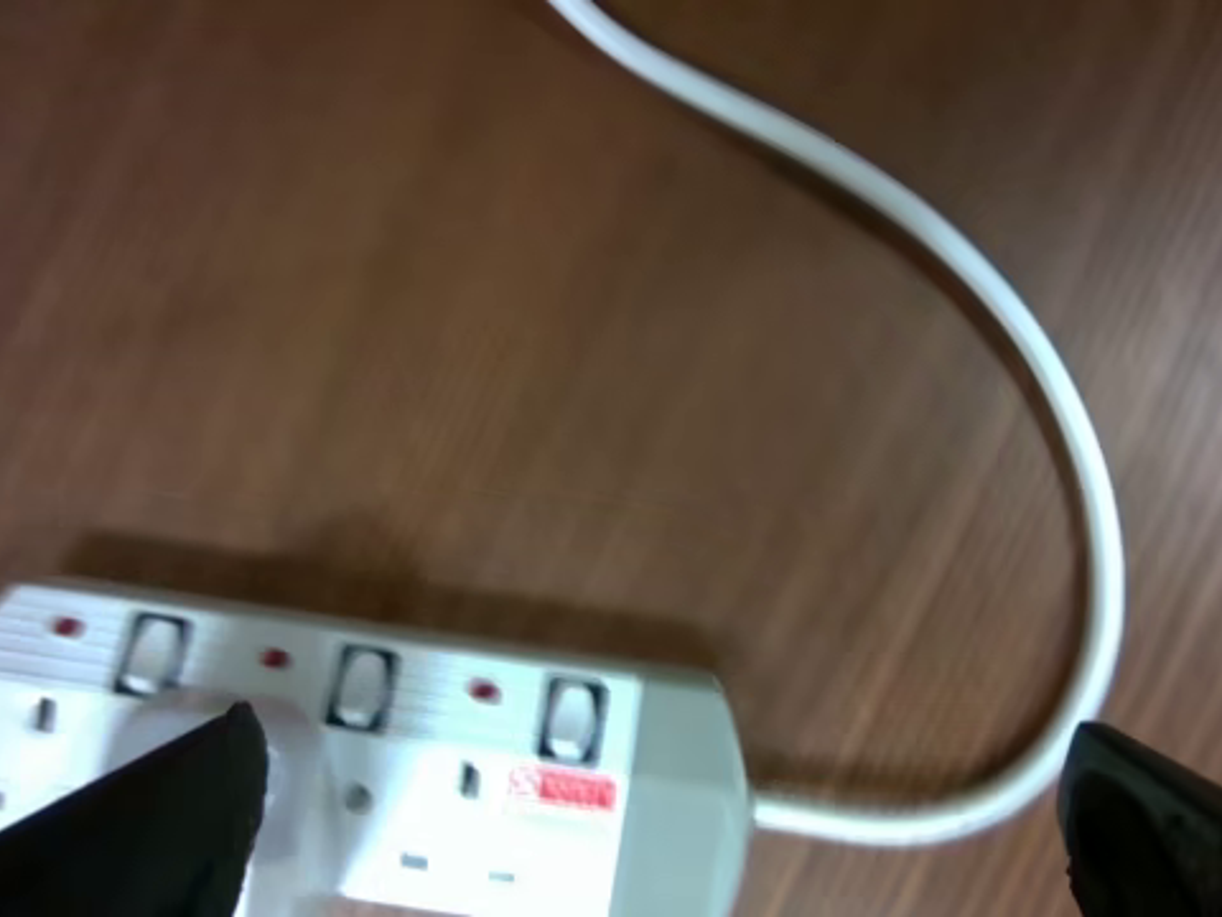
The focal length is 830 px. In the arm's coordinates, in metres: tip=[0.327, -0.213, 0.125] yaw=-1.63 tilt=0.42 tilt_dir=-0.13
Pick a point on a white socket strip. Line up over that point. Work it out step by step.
White socket strip: pixel (505, 780)
Where the gripper would land: (650, 578)
Error right in the image: about -0.037 m
Error up in the image: about -0.047 m
Image right, in the arm's axes = (cos(yaw), sin(yaw)) = (cos(-1.63), sin(-1.63)) = (-0.059, -0.998)
Image up, in the arm's axes = (-sin(yaw), cos(yaw)) = (0.998, -0.059)
Move = error right * image right + error up * image up = -0.037 * (-0.059, -0.998) + (-0.047) * (0.998, -0.059) = (-0.045, 0.040) m
Target = tip + move = (0.327, -0.213) + (-0.045, 0.040) = (0.282, -0.173) m
Distance to move = sqrt((-0.045)^2 + 0.040^2) = 0.060 m
Lined up to begin with (within 0.02 m)? 0.060 >= 0.02, so no
